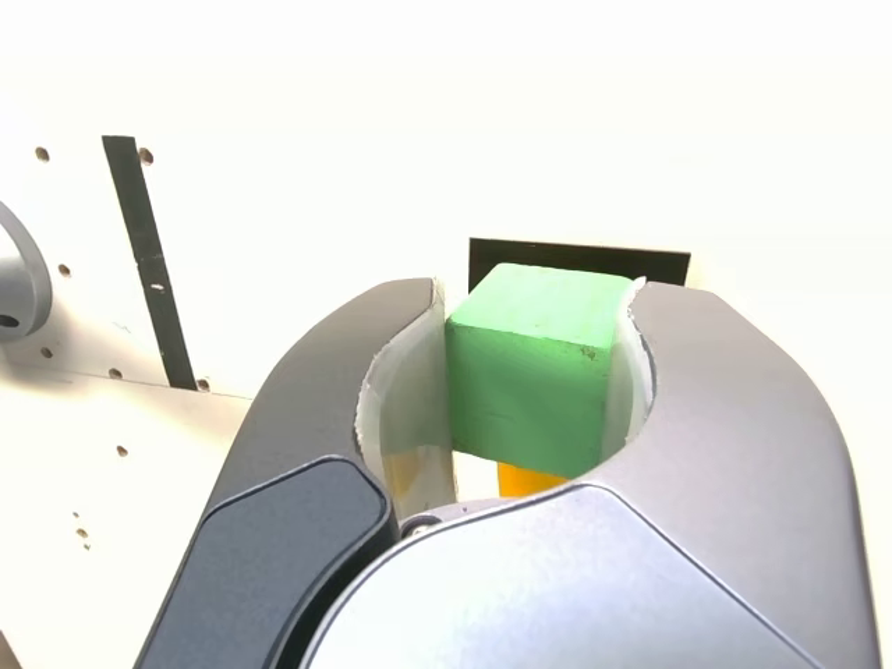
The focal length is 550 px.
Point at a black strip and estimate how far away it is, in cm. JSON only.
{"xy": [121, 154], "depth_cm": 27.6}
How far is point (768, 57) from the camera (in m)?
0.198
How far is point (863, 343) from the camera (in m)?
0.235
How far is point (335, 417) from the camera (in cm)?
8.1
